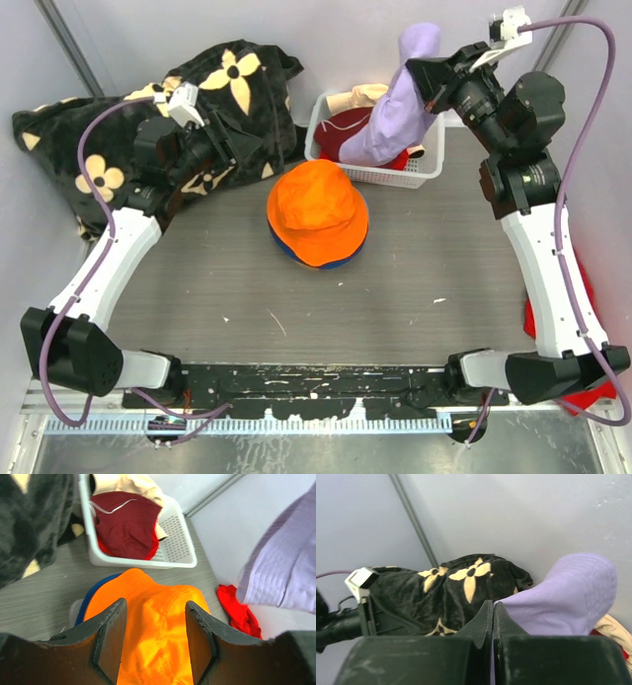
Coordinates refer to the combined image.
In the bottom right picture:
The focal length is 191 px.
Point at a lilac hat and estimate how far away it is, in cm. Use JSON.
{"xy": [572, 592], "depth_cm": 16.7}
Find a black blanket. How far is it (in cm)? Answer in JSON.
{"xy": [444, 588], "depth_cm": 63.0}
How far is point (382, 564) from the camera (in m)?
0.796
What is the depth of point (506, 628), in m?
0.089
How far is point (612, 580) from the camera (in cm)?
18.8
